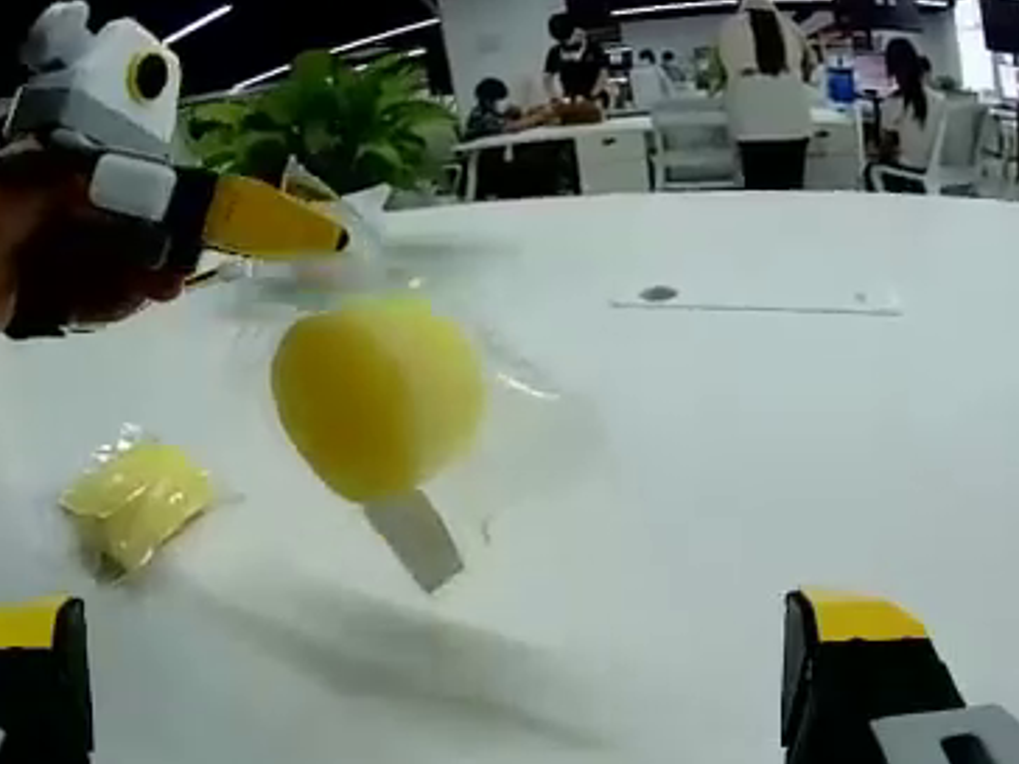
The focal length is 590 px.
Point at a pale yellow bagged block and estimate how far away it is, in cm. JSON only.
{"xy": [138, 496], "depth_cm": 32.8}
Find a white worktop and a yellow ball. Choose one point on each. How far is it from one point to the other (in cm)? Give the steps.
White worktop: at (883, 496), depth ≈ 24.4 cm
Yellow ball: at (373, 395), depth ≈ 19.2 cm
Offset in the image plane ≈ 27.1 cm
Depth offset = 24.4 - 19.2 = 5.2 cm
Distance = √(offset in the image plane² + depth offset²) = √(27.1² + 5.2²) = 27.6 cm
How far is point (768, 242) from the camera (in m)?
0.668
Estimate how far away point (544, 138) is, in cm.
327.9
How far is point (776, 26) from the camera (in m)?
2.014
